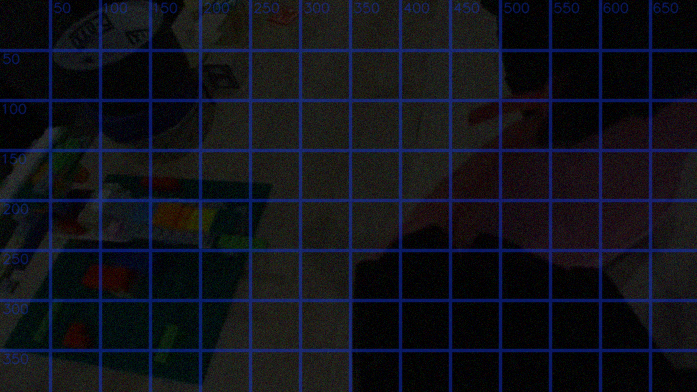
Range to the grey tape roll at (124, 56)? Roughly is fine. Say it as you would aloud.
Thirty-four centimetres
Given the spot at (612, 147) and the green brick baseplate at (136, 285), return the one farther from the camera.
The green brick baseplate at (136, 285)
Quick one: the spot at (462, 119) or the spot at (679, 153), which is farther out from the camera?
The spot at (462, 119)
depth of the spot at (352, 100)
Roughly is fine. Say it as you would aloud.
Forty-two centimetres
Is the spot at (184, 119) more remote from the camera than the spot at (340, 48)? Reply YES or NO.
NO
